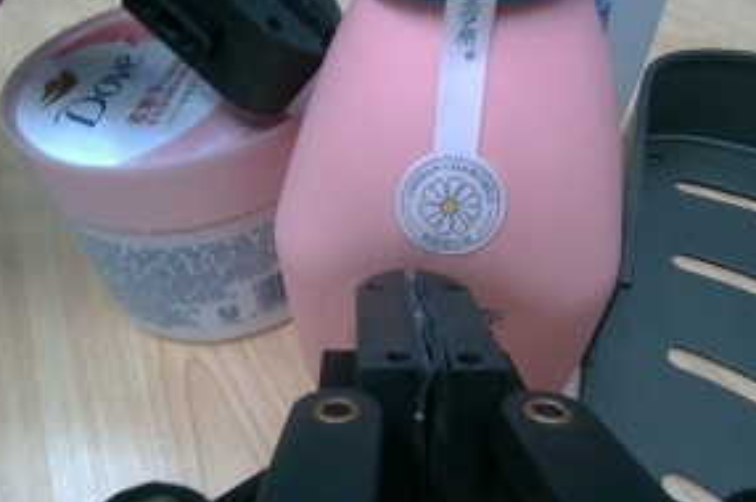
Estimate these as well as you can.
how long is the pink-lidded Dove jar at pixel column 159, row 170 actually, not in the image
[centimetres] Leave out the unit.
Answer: 10.7
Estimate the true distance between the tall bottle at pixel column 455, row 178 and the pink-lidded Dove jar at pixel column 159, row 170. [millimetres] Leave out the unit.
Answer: 73
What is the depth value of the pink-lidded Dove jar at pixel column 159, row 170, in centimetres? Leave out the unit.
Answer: 13.2
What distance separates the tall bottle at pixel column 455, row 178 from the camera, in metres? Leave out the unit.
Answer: 0.092
